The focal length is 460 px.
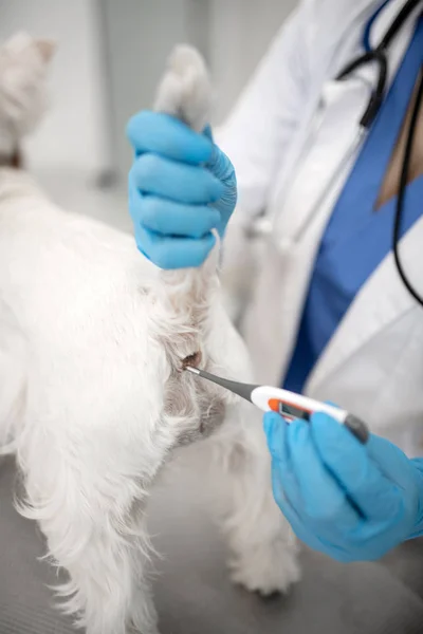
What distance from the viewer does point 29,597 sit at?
21.4 inches

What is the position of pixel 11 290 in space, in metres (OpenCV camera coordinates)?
(-0.25, -0.03, 0.56)

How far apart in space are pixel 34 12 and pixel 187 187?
176cm

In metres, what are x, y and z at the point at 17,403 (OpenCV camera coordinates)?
(-0.23, 0.10, 0.55)

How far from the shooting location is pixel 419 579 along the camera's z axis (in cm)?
62

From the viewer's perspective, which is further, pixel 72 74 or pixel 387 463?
pixel 72 74

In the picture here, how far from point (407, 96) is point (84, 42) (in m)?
1.55

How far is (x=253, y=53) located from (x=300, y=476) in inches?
65.2

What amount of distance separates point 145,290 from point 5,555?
0.39m

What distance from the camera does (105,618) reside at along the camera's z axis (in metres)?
0.48

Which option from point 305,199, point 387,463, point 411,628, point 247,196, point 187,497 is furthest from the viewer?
point 247,196

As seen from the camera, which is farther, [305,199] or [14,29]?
[14,29]

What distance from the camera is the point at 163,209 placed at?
0.41 metres

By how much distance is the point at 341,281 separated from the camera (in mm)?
735

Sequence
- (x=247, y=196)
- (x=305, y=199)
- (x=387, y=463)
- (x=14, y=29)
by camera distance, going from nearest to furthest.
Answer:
(x=387, y=463) < (x=305, y=199) < (x=247, y=196) < (x=14, y=29)

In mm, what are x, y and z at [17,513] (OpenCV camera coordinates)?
(-256, 258, 604)

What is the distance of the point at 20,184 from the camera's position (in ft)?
2.51

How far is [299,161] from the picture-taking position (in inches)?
34.9

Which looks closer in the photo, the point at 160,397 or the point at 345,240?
the point at 160,397

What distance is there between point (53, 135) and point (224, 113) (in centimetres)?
79

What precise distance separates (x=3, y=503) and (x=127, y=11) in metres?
1.75

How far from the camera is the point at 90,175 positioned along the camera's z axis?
2.11 metres

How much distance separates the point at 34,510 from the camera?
497 mm
